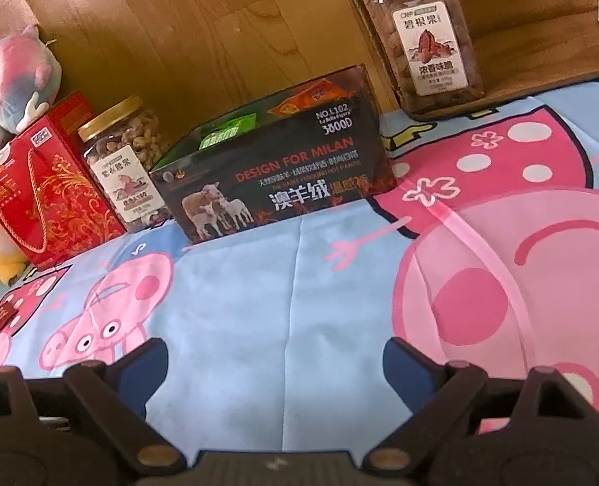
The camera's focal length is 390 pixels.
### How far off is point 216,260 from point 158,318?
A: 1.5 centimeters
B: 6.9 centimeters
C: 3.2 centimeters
B: 6.9 centimeters

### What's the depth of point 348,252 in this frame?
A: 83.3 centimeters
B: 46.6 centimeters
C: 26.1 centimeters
C: 26.1 centimeters

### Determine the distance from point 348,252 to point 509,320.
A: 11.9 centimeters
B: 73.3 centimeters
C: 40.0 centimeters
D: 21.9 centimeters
A: 11.9 centimeters

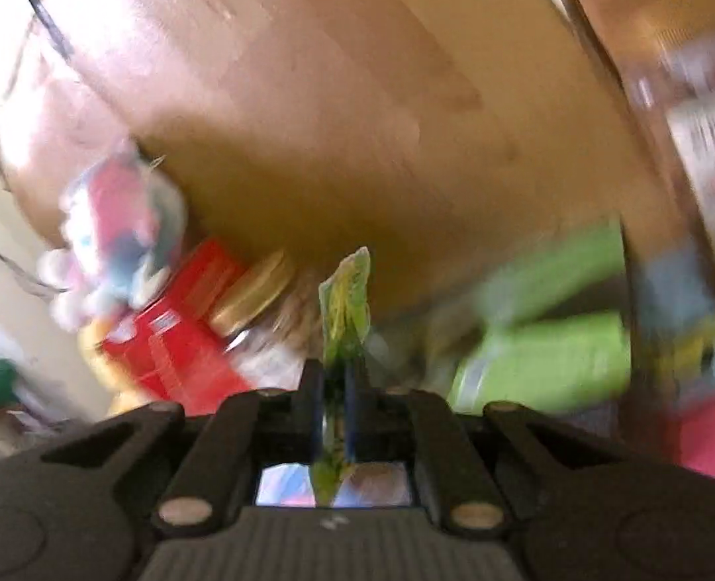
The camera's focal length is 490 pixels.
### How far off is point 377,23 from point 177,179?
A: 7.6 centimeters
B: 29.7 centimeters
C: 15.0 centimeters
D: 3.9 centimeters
B: 29.7 centimeters

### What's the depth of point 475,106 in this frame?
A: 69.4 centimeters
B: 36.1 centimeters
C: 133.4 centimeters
B: 36.1 centimeters

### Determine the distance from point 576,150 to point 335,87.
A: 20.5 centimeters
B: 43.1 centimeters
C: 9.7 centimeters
A: 20.5 centimeters

